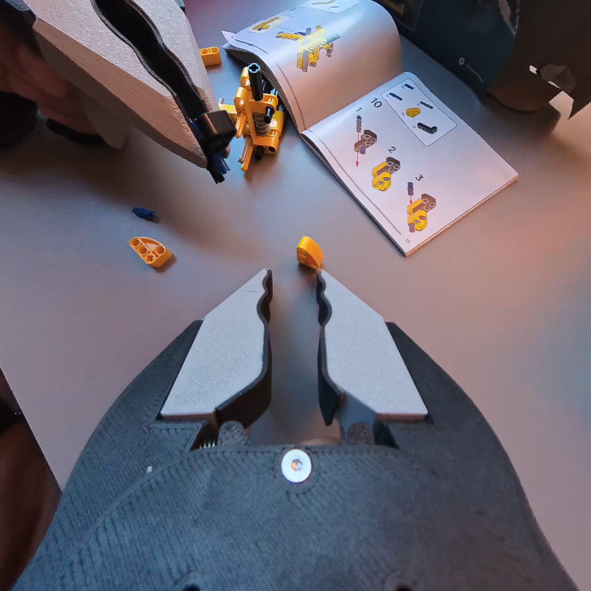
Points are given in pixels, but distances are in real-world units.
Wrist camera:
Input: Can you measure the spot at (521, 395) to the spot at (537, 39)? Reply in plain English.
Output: About 22.8 centimetres.
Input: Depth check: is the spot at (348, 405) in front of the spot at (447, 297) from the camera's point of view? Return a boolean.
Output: True
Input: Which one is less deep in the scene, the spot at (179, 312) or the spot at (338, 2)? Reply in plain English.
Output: The spot at (179, 312) is closer to the camera.
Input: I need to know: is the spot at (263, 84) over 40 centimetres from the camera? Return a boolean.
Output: False
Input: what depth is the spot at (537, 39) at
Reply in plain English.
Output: That's 16.3 centimetres.
